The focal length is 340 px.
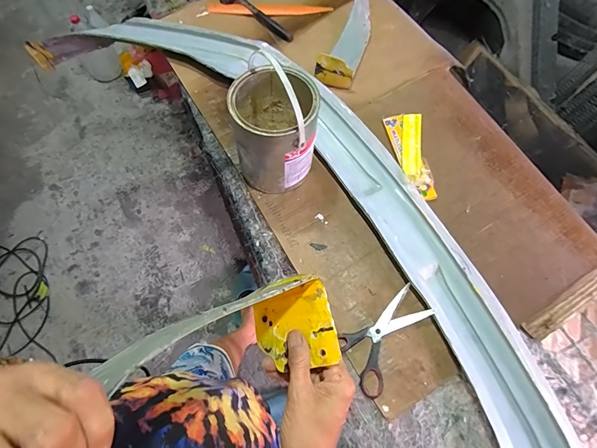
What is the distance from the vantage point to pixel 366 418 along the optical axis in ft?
1.92

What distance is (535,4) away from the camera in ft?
4.44

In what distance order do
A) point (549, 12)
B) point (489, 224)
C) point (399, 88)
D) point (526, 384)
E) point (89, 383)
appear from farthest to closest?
point (549, 12) > point (399, 88) > point (489, 224) > point (526, 384) > point (89, 383)

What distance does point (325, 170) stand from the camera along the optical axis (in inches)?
30.02

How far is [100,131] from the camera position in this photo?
1.65 meters

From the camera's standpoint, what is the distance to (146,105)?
5.589 ft

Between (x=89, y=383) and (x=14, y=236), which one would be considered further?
(x=14, y=236)

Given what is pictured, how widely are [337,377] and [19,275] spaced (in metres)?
1.63

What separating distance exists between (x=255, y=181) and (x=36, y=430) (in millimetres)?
621

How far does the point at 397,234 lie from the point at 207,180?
3.618 ft

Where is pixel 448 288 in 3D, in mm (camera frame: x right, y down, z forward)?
(284, 121, 649)

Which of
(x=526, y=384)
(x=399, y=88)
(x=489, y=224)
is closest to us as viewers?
(x=526, y=384)

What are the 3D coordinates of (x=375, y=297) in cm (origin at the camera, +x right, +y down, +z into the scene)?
(14.8, 14.0, 65.5)

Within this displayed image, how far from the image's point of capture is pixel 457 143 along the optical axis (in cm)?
76.9

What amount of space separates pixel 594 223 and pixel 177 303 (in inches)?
66.45

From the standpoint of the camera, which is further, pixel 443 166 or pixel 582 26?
pixel 582 26

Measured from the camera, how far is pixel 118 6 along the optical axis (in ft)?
6.37

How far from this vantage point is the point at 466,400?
23.49 inches

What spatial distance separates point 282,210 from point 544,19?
4.782 ft

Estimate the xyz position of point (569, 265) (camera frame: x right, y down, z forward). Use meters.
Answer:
(0.528, 0.079, 0.670)

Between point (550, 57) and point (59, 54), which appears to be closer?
point (59, 54)

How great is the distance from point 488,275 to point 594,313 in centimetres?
19.7

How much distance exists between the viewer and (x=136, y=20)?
2.982ft
